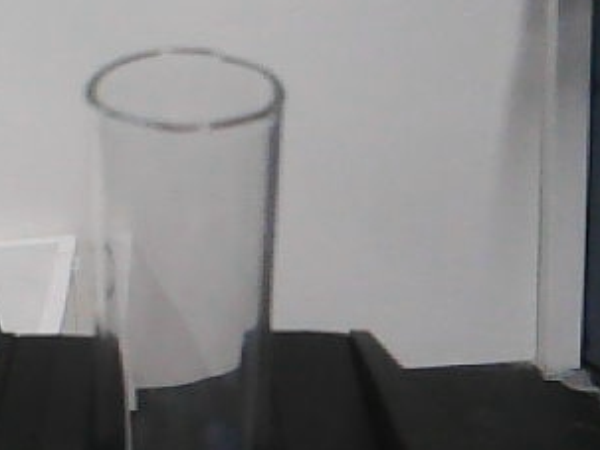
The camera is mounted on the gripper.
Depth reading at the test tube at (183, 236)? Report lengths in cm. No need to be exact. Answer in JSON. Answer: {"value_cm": 10}
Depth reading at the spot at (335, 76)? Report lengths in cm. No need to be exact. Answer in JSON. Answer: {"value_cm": 63}
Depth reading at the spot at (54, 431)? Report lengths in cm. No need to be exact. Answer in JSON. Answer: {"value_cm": 9}
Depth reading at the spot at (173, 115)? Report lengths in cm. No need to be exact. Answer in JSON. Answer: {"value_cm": 10}
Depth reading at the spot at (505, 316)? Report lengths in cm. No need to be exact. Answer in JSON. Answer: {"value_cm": 71}
